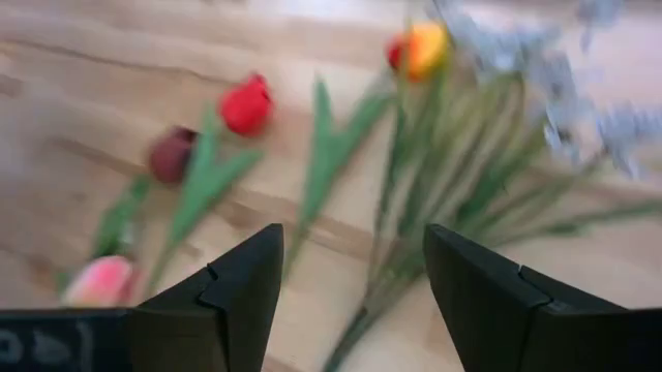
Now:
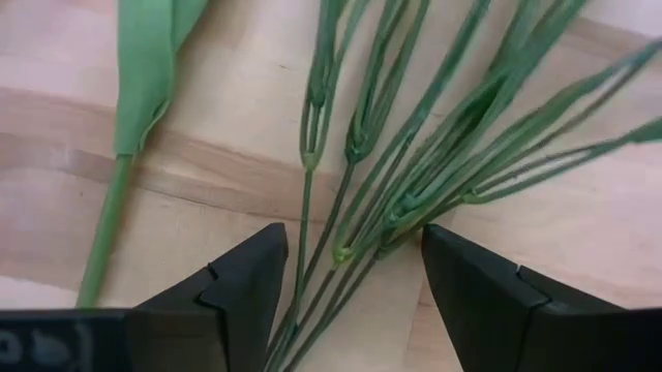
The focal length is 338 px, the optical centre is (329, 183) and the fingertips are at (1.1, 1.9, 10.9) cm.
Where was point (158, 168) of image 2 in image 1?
[313, 230]
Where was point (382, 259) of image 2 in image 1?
[416, 281]
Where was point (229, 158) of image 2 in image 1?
[343, 228]
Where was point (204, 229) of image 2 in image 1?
[329, 260]
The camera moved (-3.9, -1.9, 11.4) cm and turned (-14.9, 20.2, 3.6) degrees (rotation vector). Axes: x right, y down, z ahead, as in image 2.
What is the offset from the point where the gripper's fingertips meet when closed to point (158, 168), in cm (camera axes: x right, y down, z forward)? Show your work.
Same point in image 1: (313, 230)
Lens distortion: small, but the parallax is too slight for a reliable depth
Depth by eye ≈ 10.2 cm
Right of the camera = (x - centre x) × depth / focal length = (158 - 329) × 10.2 / 338 = -5.2 cm
Down from the camera = (y - centre y) × depth / focal length = (168 - 183) × 10.2 / 338 = -0.5 cm
Offset = (right, down, depth) - fingertips = (-5.2, -0.5, 10.2) - (1.1, 1.9, 10.9) = (-6.3, -2.4, -0.7) cm
Would the fingertips close on that exact spot? no
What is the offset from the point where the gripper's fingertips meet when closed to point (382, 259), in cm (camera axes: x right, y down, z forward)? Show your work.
Same point in image 1: (416, 281)
Lens distortion: small
Without the rotation = (416, 281) rotated by (14.9, -20.2, -3.6) degrees = (296, 187)
Parallax in x = 296 - 382 = -86 px
Pixels from centre = 296 - 329 = -33 px
Depth = (focal length × move right - pixels from centre × move ahead) / parallax = (338 × (-3.9) - (-33) × 11.4) / (-86) = (-1318.2 - (-376.2)) / (-86) = -942 / (-86) = 11.0 cm
Right of the camera = (x - centre x) × depth / focal length = (382 - 329) × 11.0 / 338 = 1.7 cm
Down from the camera = (y - centre y) × depth / focal length = (259 - 183) × 11.0 / 338 = 2.5 cm
Offset = (right, down, depth) - fingertips = (1.7, 2.5, 11.0) - (1.1, 1.9, 10.9) = (0.6, 0.6, 0.1) cm
Would the fingertips close on that exact spot? yes
